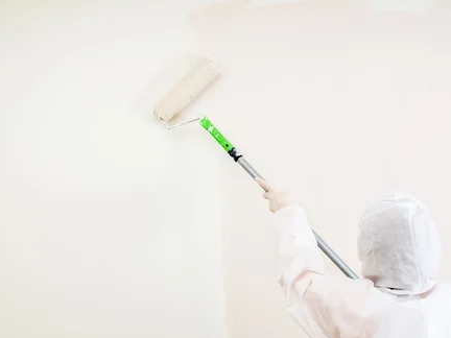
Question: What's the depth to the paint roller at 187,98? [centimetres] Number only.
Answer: 249.4

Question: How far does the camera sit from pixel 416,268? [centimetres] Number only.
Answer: 200.2

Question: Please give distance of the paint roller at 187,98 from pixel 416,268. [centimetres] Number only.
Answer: 91.9

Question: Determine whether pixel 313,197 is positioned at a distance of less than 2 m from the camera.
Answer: Nope

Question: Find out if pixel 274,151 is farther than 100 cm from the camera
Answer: Yep

